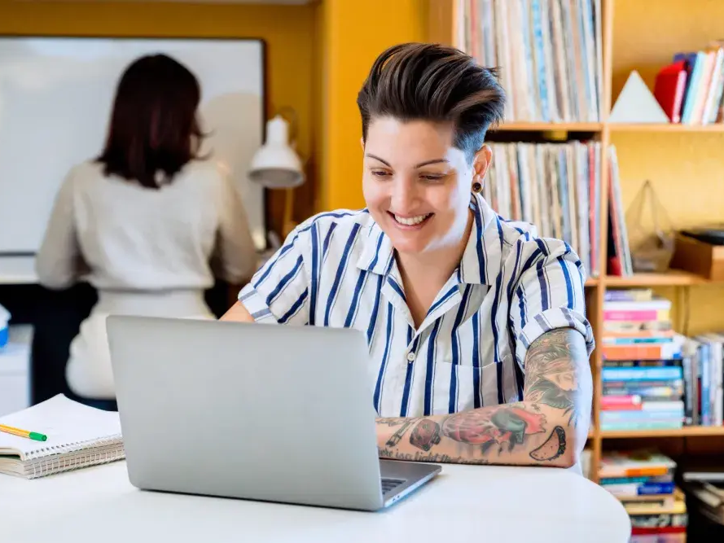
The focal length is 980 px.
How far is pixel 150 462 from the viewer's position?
4.04 ft

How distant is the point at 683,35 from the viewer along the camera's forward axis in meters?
3.09

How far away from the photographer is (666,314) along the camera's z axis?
284cm

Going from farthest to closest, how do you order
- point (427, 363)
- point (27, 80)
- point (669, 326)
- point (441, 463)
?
1. point (27, 80)
2. point (669, 326)
3. point (427, 363)
4. point (441, 463)

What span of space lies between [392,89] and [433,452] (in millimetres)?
584

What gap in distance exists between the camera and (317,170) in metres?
3.61

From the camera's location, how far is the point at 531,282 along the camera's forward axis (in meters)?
1.66

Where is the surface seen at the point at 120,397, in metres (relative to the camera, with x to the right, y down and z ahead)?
(-0.30, 0.16, 1.22)

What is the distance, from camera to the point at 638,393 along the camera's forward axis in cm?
283

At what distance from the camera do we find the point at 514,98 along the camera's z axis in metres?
2.66

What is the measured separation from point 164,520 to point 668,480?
84.8 inches

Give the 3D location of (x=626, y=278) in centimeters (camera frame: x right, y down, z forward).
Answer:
(75, 2, 280)

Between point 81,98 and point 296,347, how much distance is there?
269 cm

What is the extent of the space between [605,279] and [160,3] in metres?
1.90

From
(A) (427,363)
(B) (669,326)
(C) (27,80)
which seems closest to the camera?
(A) (427,363)

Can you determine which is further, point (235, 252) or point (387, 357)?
point (235, 252)

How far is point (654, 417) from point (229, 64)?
1.93 m

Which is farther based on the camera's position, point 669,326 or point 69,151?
point 69,151

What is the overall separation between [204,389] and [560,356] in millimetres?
588

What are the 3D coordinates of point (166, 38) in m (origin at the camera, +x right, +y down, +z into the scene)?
(-0.71, -0.84, 3.54)

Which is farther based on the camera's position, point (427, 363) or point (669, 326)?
point (669, 326)

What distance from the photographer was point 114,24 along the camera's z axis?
139 inches

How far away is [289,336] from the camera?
3.69 feet
